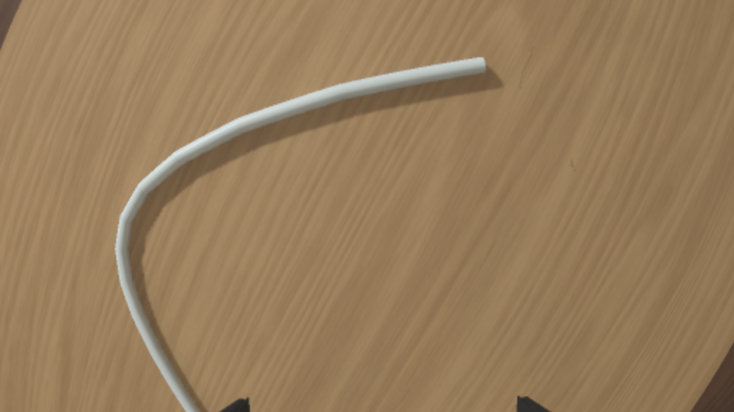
(1) What is the depth value of the spot at [372, 406]? Reply in plain English.
Solution: The distance from the camera to the spot at [372, 406] comes out to 162 mm.
(2) How far is the spot at [497, 181] from the spot at [180, 139]? Reply in plain English.
Solution: The distance of the spot at [497, 181] from the spot at [180, 139] is about 117 mm.
(3) Estimate the distance from the camera to the spot at [497, 181]. Reply in plain English.
Solution: Along the camera's viewing axis, the spot at [497, 181] is 151 mm out.
